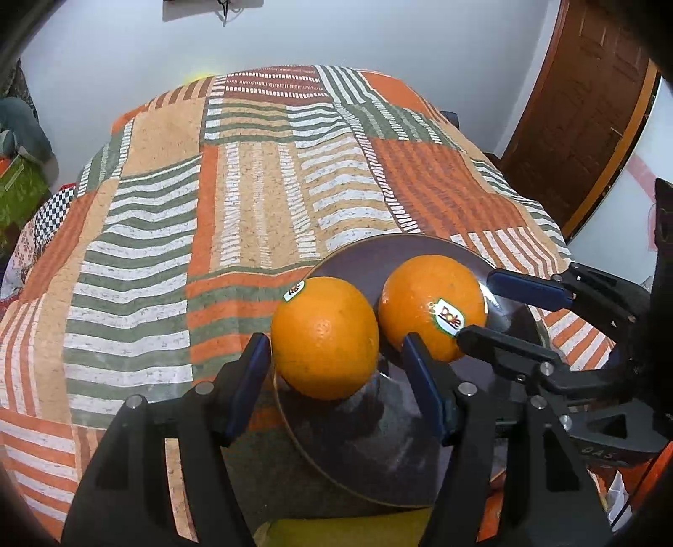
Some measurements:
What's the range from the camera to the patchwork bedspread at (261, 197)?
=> ~25.1 cm.
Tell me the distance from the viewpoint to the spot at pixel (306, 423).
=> ~12.5 cm.
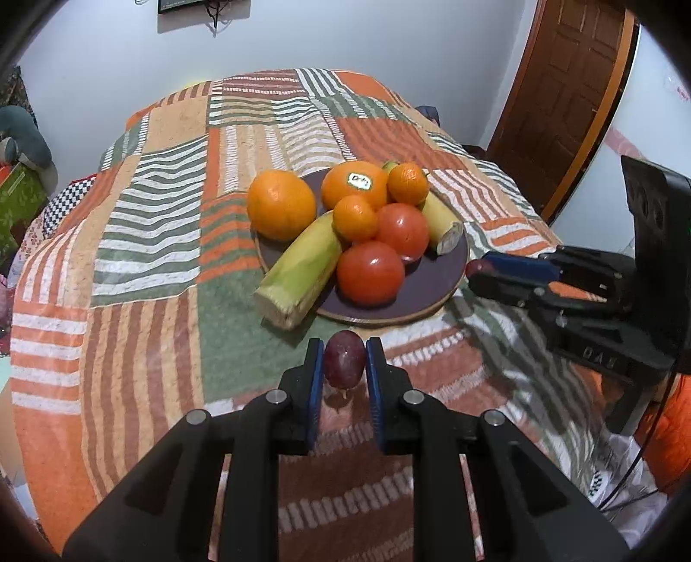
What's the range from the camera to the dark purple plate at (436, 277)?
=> ~21.4 cm.
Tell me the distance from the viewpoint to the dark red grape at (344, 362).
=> ~11.1 cm.
